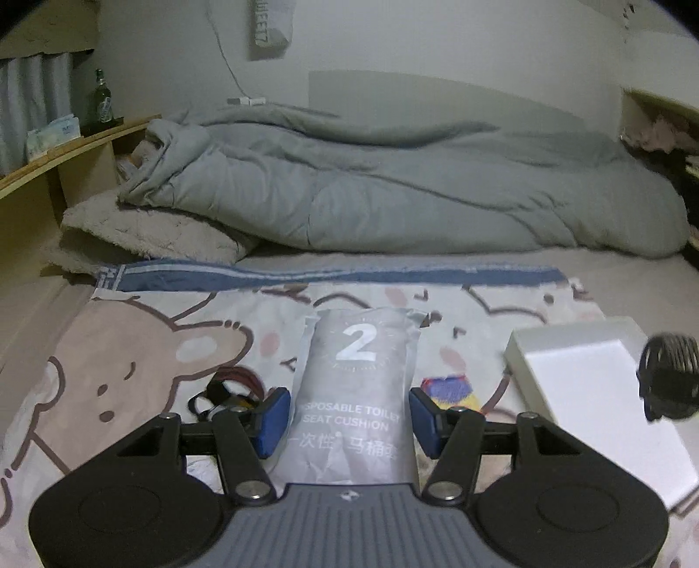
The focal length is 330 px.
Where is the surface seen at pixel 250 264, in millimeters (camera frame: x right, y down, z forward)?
(-211, -115, 668)

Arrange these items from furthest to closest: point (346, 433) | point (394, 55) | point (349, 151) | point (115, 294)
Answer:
point (394, 55), point (349, 151), point (115, 294), point (346, 433)

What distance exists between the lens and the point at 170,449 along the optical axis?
0.072m

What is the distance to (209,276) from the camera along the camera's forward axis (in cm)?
54.6

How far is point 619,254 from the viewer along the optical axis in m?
0.727

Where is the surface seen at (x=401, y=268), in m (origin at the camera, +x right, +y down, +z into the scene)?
(0.101, -0.095, 0.617)

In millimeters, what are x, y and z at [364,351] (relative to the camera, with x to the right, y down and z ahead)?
(7, 16, 154)

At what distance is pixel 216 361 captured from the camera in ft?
1.402

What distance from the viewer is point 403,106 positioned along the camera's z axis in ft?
3.136

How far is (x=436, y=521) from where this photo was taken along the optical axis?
0.168ft

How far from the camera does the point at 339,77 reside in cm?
88.7

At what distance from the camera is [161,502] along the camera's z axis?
0.163 feet

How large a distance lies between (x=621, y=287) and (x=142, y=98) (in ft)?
5.375

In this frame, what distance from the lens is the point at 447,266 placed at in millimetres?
624

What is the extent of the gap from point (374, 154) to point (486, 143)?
1.329 feet

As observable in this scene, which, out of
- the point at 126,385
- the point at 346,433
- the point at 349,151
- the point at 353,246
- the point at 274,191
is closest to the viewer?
the point at 346,433

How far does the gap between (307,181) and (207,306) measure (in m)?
0.349

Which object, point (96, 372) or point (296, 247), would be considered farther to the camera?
point (296, 247)

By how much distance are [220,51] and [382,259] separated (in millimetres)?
957

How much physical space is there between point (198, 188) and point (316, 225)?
0.252 metres

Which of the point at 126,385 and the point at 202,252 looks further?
the point at 202,252

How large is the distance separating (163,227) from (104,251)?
157 mm
